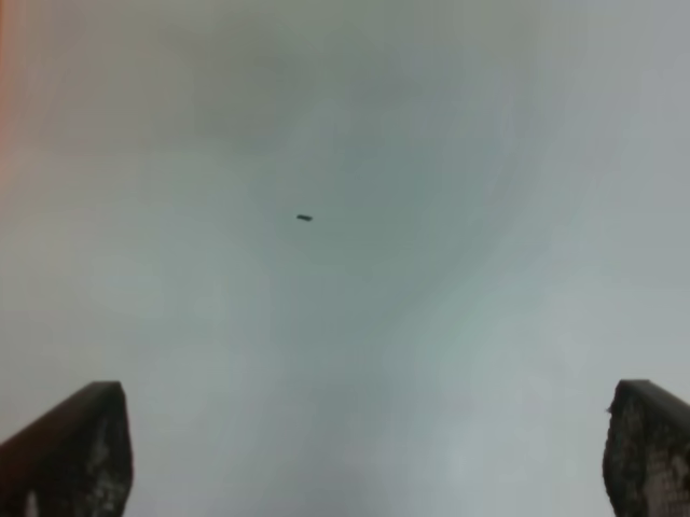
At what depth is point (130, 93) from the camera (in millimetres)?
326

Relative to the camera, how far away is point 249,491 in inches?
14.36

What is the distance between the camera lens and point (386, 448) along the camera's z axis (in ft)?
1.186

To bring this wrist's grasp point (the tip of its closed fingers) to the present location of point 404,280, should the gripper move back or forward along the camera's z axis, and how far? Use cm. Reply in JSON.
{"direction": "forward", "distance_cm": 22.5}

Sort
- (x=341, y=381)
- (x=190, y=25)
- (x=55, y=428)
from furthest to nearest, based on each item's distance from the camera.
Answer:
(x=341, y=381) → (x=190, y=25) → (x=55, y=428)

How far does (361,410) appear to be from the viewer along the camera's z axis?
1.173ft

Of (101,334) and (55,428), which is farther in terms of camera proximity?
(101,334)

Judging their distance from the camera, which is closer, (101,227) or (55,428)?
(55,428)

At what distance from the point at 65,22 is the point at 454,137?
19.7 centimetres

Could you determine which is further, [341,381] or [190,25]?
[341,381]

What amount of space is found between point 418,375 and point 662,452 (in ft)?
0.840

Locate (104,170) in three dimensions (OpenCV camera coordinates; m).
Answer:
(-0.122, -0.045, 0.332)

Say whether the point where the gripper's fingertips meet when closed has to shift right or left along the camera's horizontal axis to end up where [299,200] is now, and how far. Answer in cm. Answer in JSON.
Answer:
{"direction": "left", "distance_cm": 2.7}

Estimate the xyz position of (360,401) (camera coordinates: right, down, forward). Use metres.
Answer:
(0.007, 0.077, 0.356)

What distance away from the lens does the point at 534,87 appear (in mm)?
328

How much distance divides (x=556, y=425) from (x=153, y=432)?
0.219 meters

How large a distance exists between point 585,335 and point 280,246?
0.169m

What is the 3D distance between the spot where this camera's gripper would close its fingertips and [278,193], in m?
0.228

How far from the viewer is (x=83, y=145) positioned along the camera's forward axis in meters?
0.330

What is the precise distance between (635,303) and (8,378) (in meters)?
0.334

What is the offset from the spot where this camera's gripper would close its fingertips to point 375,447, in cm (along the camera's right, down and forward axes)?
(1.3, 7.3, 24.1)

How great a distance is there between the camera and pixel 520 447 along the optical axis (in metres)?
0.363

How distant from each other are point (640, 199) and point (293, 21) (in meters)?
0.197

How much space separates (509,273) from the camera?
345 millimetres

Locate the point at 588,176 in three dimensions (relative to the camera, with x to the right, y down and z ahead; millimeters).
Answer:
(123, -42, 336)

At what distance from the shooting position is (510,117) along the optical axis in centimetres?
33.1

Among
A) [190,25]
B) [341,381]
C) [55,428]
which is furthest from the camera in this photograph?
[341,381]
